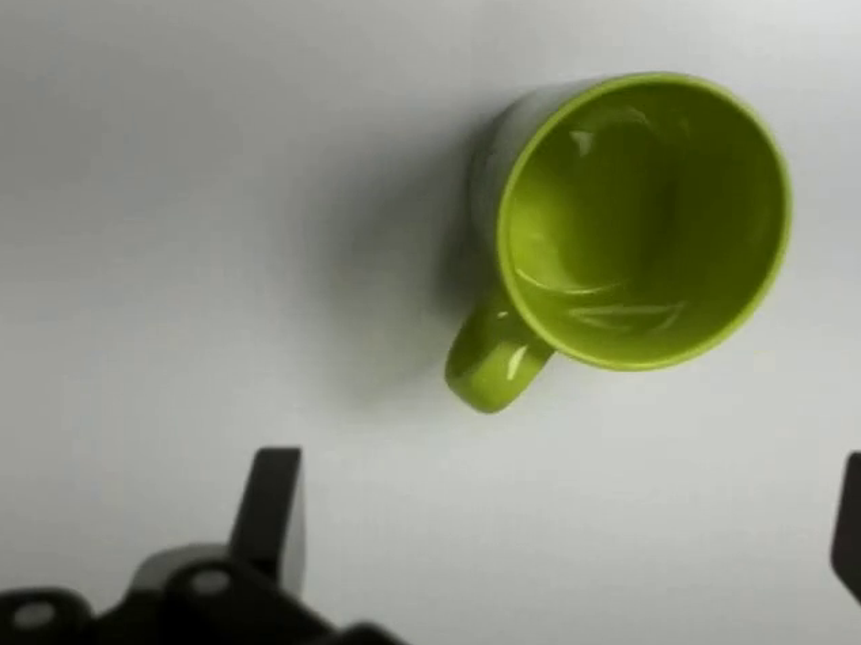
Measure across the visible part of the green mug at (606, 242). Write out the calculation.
Actual span ≈ 8.6 cm
Edges: (565, 84), (640, 369)
Span in pixels = sqrt((640 - 565)^2 + (369 - 84)^2) = 295 px
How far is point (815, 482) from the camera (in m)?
0.41
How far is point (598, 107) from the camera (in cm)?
35.4
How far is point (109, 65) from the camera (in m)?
0.36
